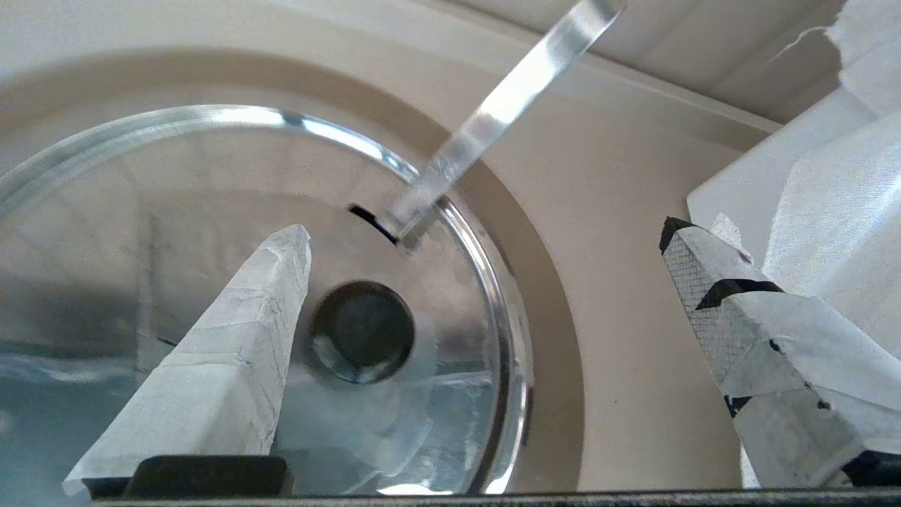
Please work out how wide the black knob near [362, 331] is. Roughly is fine. Width-wise, the black knob near [362, 331] comes in at 46mm.
What's the range from the camera to the black knob near [362, 331]? Roughly is fine. The camera's distance to the black knob near [362, 331] comes out to 202mm.
What distance separates the lid near [176, 184] from the camera? Roughly is fine. The lid near [176, 184] sits 201mm from the camera.
